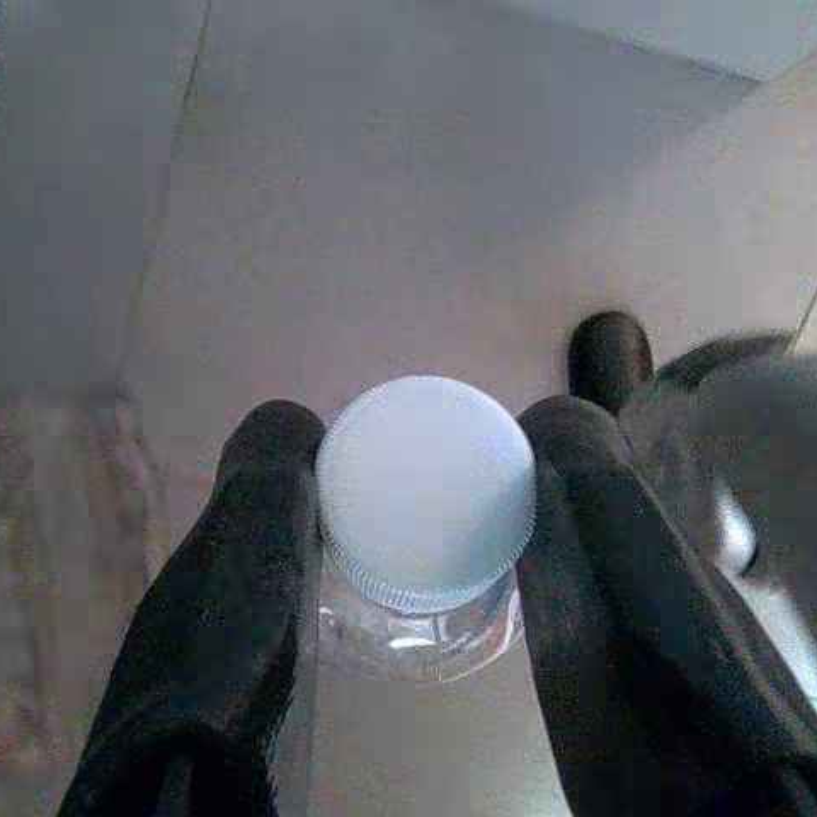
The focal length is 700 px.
* **the white ribbed cap @ (x=426, y=463) width:** 0.026 metres
* **distance from camera to the white ribbed cap @ (x=426, y=463):** 0.084 metres
